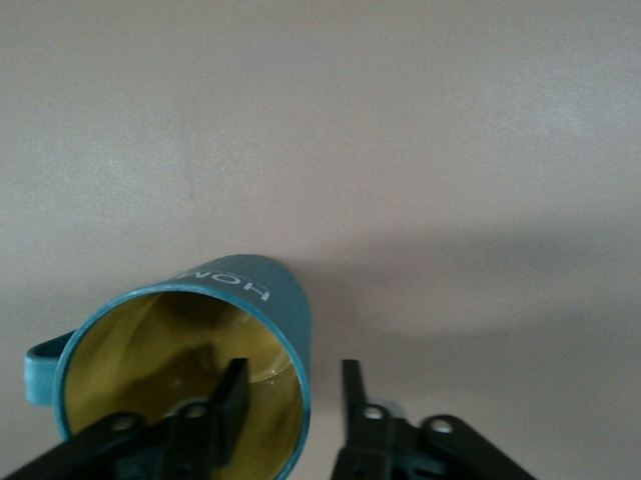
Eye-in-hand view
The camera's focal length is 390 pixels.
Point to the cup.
[200, 330]
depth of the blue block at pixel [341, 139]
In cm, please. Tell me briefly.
This image doesn't seem to have a blue block in it.
